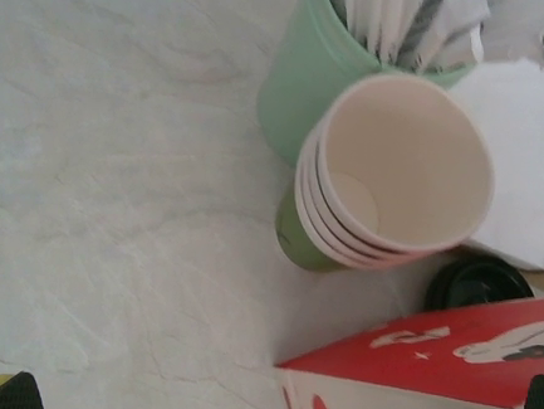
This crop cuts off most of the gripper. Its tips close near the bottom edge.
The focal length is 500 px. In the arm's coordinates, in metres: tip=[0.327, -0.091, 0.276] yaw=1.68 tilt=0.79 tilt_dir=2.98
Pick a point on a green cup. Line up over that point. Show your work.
Green cup: at (318, 62)
Going straight down, the gripper lands at: (182, 378)
Offset right in the image ≈ 0.056 m
Offset up in the image ≈ 0.166 m
Image right, in the arm's axes = (cos(yaw), sin(yaw)) = (cos(1.68), sin(1.68)) = (-0.109, 0.994)
Image up, in the arm's axes = (-sin(yaw), cos(yaw)) = (-0.994, -0.109)
Move = offset right · image right + offset up · image up = 0.056 · (-0.109, 0.994) + 0.166 · (-0.994, -0.109) = (-0.171, 0.038) m
Target = tip + move = (0.327, -0.091) + (-0.171, 0.038) = (0.156, -0.053) m
Length of the move = √((-0.171)² + 0.038²) = 0.175 m
Already lined up (within 0.02 m)? 0.175 ≥ 0.02, so no
